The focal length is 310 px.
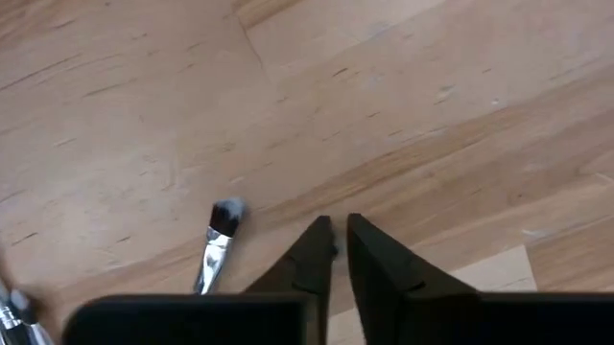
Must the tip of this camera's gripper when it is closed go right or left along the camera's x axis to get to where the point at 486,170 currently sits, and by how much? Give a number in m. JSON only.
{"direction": "right", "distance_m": 0.046}

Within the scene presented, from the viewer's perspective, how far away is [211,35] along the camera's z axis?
0.089 meters

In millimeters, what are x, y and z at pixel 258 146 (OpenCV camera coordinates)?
(-18, -9, 100)

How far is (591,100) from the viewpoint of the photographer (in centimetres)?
9.2

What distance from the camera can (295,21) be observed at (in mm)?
87

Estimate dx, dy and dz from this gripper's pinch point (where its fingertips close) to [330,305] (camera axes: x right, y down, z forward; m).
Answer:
(-0.004, 0.034, 0.013)

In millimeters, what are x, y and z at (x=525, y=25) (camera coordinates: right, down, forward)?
(59, -41, 86)

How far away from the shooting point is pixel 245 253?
0.115m

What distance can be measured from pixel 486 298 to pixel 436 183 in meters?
0.072

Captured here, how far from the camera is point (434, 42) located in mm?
88

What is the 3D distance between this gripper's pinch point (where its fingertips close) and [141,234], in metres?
0.074

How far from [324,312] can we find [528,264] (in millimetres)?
87

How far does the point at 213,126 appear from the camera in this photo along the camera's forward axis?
99 mm

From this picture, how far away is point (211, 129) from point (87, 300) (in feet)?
0.304

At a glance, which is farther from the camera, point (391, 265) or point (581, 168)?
point (581, 168)

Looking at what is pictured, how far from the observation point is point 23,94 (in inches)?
3.83

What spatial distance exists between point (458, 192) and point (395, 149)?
0.026 metres

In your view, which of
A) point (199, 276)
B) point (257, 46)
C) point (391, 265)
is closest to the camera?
point (391, 265)

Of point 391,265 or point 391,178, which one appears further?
point 391,178

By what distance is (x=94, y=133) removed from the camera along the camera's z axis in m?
0.101

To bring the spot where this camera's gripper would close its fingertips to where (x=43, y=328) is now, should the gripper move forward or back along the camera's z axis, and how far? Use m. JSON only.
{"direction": "forward", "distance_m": 0.019}

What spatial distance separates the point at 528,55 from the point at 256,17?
0.078 metres

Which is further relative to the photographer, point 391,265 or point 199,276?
point 199,276

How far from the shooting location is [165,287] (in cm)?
12.2

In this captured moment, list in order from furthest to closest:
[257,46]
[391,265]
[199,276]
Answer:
[199,276] > [257,46] > [391,265]

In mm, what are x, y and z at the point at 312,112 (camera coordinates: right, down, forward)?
(0, -19, 96)

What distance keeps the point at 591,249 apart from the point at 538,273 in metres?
0.019
